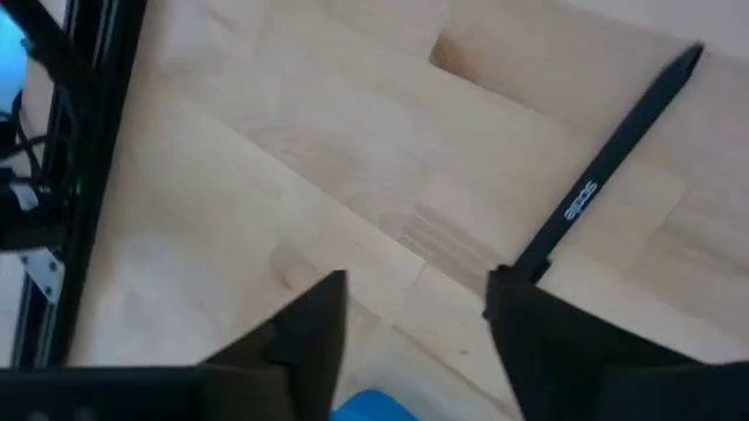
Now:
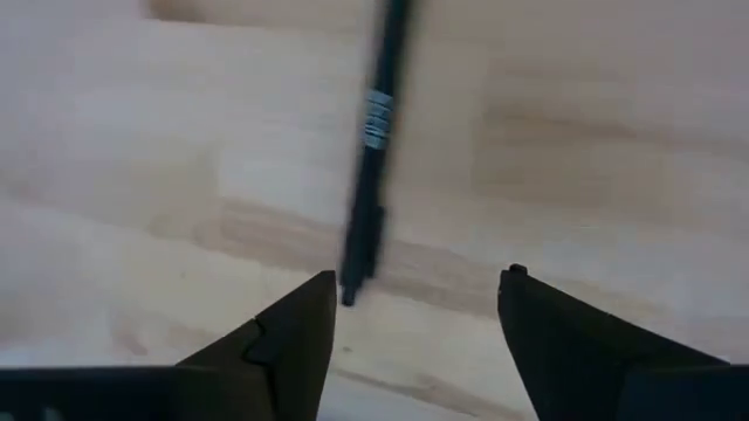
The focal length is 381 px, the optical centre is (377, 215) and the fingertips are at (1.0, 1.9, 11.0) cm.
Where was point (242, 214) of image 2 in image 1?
[427, 219]
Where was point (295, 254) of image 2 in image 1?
[455, 264]
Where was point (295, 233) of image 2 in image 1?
[464, 250]
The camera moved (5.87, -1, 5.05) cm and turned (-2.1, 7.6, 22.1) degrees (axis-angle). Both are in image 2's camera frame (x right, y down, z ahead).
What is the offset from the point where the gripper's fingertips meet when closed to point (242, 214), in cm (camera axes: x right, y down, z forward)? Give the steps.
Same point in image 1: (427, 219)
Lens distortion: small
With the camera's turn undone = (427, 219) rotated by (2.1, -7.6, -22.1) degrees = (373, 196)
Disparity in x = 373 - 242 = 131 px
Pixels from centre = 373 - 377 = -4 px
Depth = (focal length * move right - pixels from centre * move ahead) / disparity = (381 * 5.87 - (-4) * 5.05) / 131 = (2236.47 - (-20.2)) / 131 = 2256.67 / 131 = 17.2 cm
Right of the camera = (x - centre x) * depth / focal length = (242 - 377) * 17.2 / 381 = -6.1 cm
Down from the camera = (y - centre y) * depth / focal length = (214 - 215) * 17.2 / 381 = 0.0 cm
Offset = (right, down, depth) - fingertips = (-6.1, 0.0, 17.2) - (1.0, 1.9, 11.0) = (-7.1, -1.9, 6.2) cm
Between the fingers? no
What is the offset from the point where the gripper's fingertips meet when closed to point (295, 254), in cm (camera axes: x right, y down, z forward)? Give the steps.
Same point in image 1: (455, 264)
Lens distortion: small
With the camera's turn undone = (455, 264) rotated by (2.1, -7.6, -22.1) degrees = (414, 227)
Disparity in x = 414 - 295 = 119 px
Pixels from centre = 414 - 377 = 37 px
Depth = (focal length * move right - pixels from centre * move ahead) / disparity = (381 * 5.87 - 37 * 5.05) / 119 = (2236.47 - 186.85) / 119 = 2049.62 / 119 = 17.2 cm
Right of the camera = (x - centre x) * depth / focal length = (295 - 377) * 17.2 / 381 = -3.7 cm
Down from the camera = (y - centre y) * depth / focal length = (254 - 215) * 17.2 / 381 = 1.8 cm
Offset = (right, down, depth) - fingertips = (-3.7, 1.8, 17.2) - (1.0, 1.9, 11.0) = (-4.7, -0.1, 6.2) cm
Between the fingers? no
